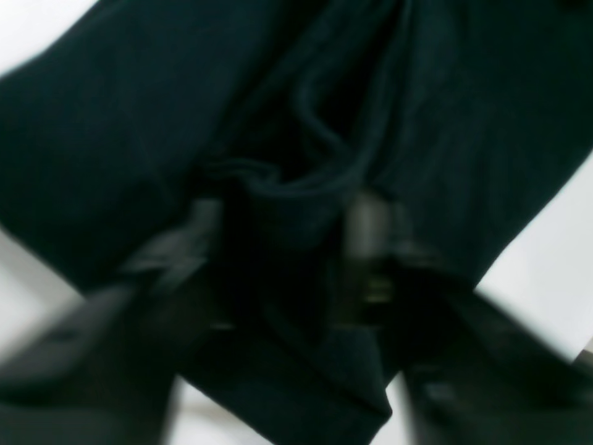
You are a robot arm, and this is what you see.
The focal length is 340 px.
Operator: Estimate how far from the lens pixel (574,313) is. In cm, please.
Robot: It's roughly 21.5 centimetres from the lens.
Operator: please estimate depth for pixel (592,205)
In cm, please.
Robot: About 20.8 centimetres.
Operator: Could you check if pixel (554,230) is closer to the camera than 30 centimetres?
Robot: Yes.
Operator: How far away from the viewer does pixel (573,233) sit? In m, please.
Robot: Pixel (573,233) sits about 0.207 metres away.
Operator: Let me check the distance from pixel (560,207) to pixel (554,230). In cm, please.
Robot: Just about 1.4 centimetres.
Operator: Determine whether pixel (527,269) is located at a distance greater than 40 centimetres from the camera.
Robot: No.
